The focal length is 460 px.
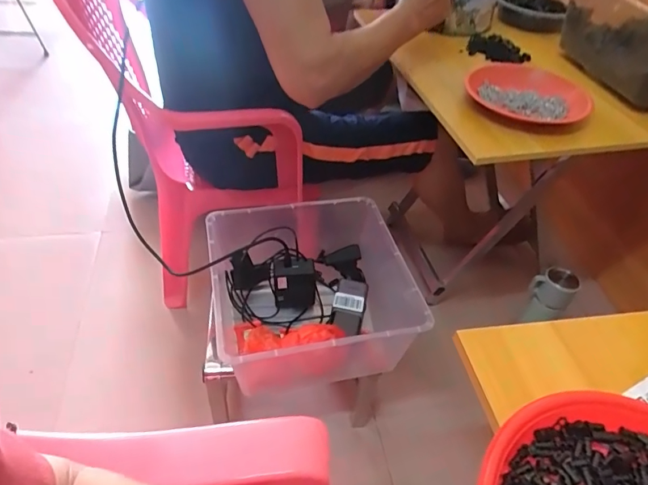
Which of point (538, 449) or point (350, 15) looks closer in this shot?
point (538, 449)

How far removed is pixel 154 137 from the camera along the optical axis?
79.8 cm

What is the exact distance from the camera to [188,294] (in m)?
1.086

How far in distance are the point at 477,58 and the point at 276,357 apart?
727 millimetres

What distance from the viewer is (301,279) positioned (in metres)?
0.792

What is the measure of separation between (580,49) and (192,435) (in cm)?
100.8

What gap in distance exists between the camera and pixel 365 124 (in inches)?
36.55

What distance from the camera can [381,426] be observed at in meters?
0.961

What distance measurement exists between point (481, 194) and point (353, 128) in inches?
26.53

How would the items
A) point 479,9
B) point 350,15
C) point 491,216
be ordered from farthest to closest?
point 491,216
point 350,15
point 479,9

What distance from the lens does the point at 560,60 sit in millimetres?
973

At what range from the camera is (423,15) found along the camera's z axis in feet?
2.510

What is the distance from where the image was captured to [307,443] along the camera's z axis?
35.6cm

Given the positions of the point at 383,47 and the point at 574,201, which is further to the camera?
the point at 574,201

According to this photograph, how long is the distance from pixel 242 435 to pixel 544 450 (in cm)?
24.2

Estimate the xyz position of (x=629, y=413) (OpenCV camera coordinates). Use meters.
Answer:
(0.258, 0.145, 0.386)

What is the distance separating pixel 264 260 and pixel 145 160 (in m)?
0.604

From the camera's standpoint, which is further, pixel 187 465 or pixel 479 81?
pixel 479 81

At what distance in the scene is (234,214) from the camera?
0.806 meters

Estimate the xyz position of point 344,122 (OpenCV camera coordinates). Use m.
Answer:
(0.042, -0.244, 0.932)

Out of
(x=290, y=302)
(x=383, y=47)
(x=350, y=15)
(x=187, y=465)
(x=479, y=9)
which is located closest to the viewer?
(x=187, y=465)

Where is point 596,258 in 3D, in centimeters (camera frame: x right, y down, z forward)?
(69.6, 4.1, 117.1)

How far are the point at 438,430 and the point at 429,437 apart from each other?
0.077ft
